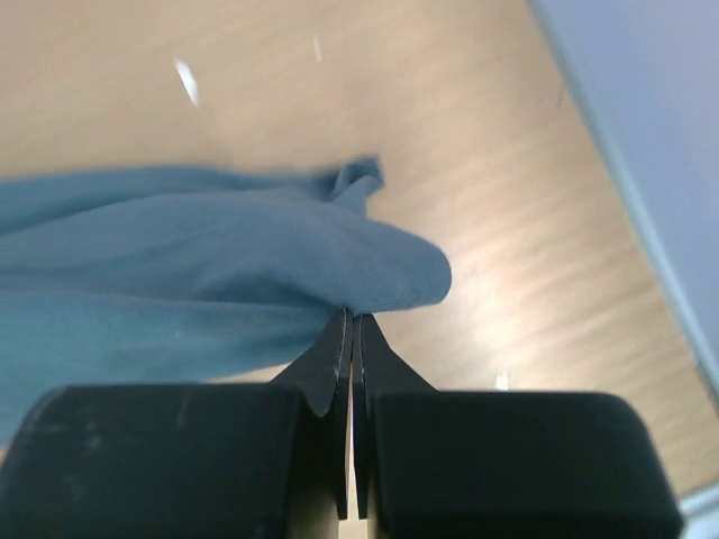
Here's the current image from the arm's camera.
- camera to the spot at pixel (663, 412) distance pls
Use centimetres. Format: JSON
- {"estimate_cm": 38.2}
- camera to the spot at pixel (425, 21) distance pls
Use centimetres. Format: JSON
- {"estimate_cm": 38.9}
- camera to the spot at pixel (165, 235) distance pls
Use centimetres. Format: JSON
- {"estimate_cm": 32.6}
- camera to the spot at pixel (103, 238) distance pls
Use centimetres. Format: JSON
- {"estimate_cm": 33.9}
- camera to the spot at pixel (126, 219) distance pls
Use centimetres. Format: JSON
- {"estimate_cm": 34.0}
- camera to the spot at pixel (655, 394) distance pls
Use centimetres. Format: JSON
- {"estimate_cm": 38.2}
